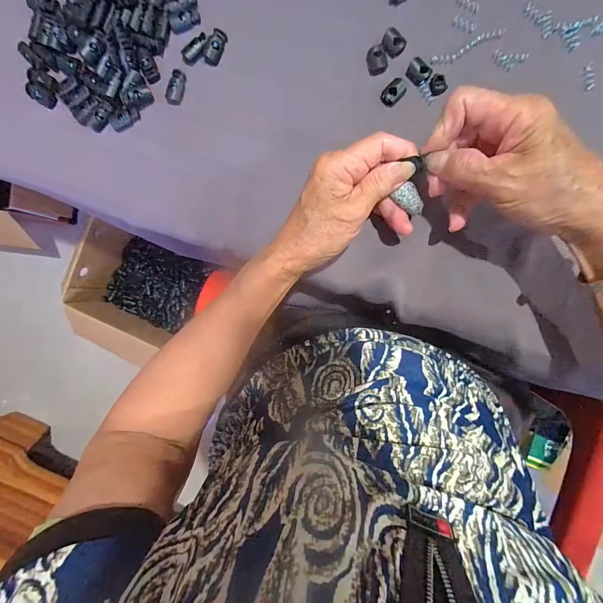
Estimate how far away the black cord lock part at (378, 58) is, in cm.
29.4
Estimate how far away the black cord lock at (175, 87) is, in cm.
31.1
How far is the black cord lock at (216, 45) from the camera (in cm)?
30.7
